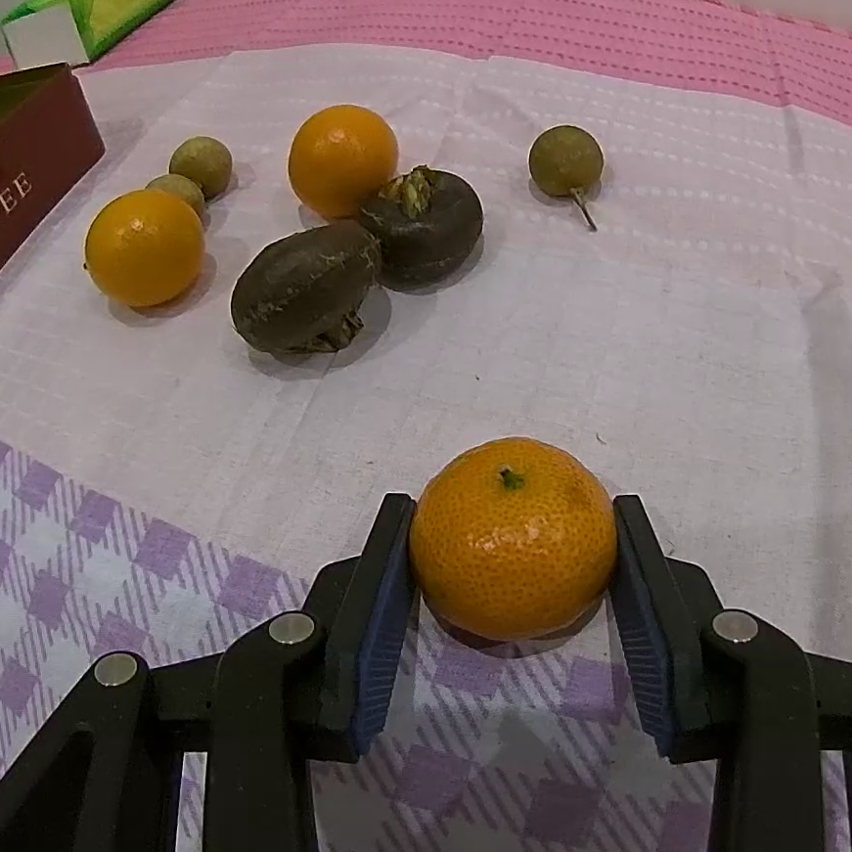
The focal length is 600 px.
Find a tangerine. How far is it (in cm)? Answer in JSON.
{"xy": [511, 528], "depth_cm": 9.7}
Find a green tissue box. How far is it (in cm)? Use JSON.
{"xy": [92, 8], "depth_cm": 29.9}
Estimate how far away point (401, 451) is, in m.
0.138
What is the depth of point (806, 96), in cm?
25.2
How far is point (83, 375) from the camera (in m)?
0.150
